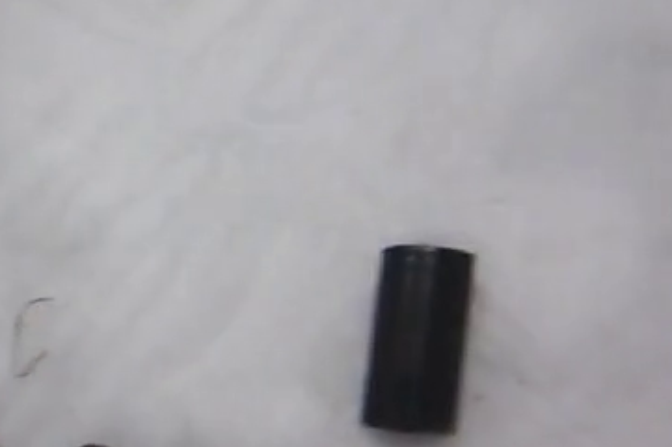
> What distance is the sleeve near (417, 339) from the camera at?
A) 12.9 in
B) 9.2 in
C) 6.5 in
C) 6.5 in
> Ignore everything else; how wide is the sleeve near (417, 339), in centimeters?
1.7 cm
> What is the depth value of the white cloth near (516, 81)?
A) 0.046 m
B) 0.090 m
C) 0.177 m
C) 0.177 m
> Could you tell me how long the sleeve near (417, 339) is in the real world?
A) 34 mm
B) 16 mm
A) 34 mm
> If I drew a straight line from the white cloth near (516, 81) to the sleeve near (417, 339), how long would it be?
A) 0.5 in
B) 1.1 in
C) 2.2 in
C) 2.2 in
